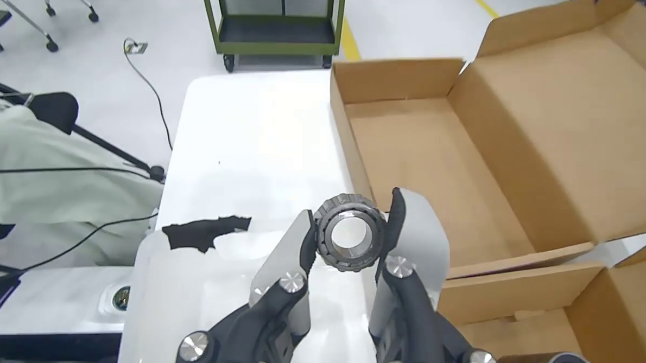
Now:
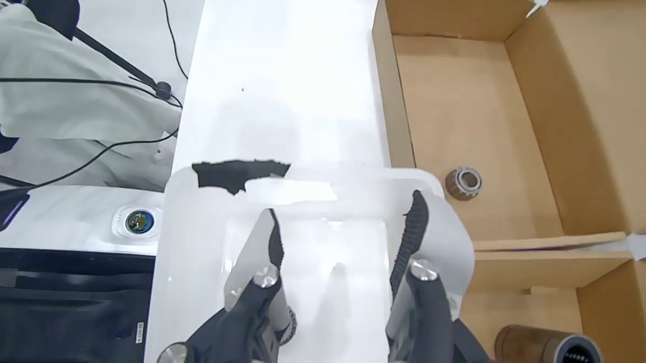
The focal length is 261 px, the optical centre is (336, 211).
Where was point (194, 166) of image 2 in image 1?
[164, 229]
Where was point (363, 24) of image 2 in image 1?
[323, 98]
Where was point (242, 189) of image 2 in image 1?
[212, 247]
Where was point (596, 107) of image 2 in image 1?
[535, 135]
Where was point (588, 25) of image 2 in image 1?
[514, 70]
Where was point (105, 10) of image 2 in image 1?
[103, 108]
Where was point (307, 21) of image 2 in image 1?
[275, 102]
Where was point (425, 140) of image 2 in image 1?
[388, 186]
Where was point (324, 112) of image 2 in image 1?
[293, 173]
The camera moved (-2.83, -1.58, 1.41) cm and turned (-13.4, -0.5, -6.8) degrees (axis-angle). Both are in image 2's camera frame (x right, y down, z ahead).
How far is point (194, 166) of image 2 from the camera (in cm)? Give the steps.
Match in image 1: (164, 229)
Lens distortion: small
With the camera's turn undone = (164, 229) rotated by (13.4, 0.5, 6.8) degrees = (166, 147)
Parallax in x = 166 − 194 = -28 px
Pixels from centre = 166 − 336 = -170 px
Depth = (focal length × move right − pixels from centre × move ahead) ÷ parallax = (261 × (-2.83) − (-170) × 1.41) ÷ (-28) = (-738.63 − (-239.7)) ÷ (-28) = -498.93 ÷ (-28) = 17.8 cm
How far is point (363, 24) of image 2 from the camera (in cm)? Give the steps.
Match in image 1: (323, 98)
Lens distortion: too large to triangulate
Estimated depth ≈ 35.6 cm
